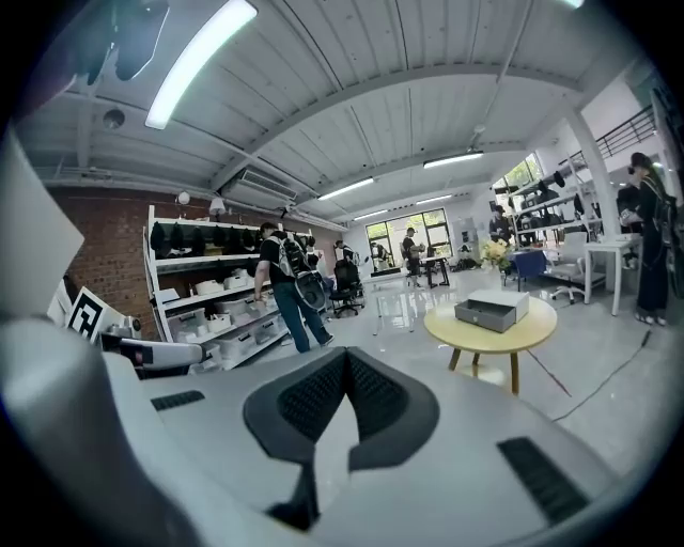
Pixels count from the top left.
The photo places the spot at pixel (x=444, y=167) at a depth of 3.09 m.
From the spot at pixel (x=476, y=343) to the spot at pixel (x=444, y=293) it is 3.19 m.
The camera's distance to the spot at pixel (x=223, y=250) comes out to 1.74 m.
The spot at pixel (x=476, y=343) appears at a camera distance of 0.42 m.
